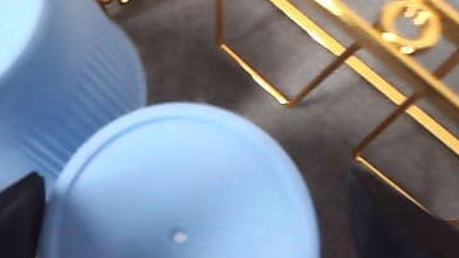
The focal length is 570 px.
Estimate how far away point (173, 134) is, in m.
0.125
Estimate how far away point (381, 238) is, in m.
0.103
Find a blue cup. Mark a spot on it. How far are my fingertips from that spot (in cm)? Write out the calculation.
Where the fingertips would meet: at (200, 189), depth: about 12.3 cm
Blue cup: at (178, 244), depth: about 11.7 cm
Forward = object depth - fingertip depth = 11.7 - 12.3 = -0.6 cm
Right of the fingertips: about -0.4 cm
Down from the fingertips: about 1.0 cm
Distance = sqrt(forward^2 + right^2 + down^2) = sqrt((-0.6)^2 + (-0.4)^2 + 1.0^2) = 1.2 cm
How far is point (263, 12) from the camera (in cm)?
28.9
